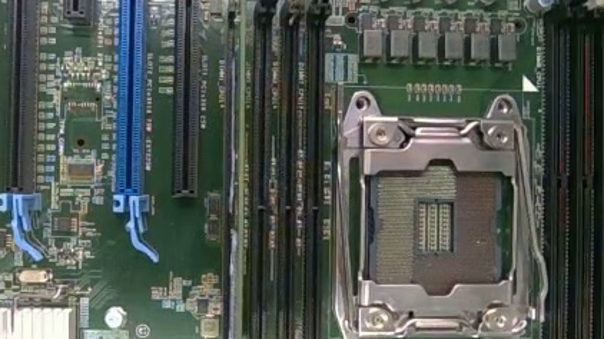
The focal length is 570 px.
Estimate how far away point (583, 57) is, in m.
0.218
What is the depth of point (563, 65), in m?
0.218
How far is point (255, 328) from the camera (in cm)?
21.4
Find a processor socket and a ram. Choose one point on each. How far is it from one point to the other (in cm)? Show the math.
Processor socket: at (440, 220), depth ≈ 21.6 cm
Ram: at (238, 198), depth ≈ 21.4 cm
Gap across the image ≈ 7.8 cm
Depth gap = 21.6 - 21.4 = 0.2 cm
Total distance = √(gap across the image² + depth gap²) = √(7.8² + 0.2²) = 7.8 cm
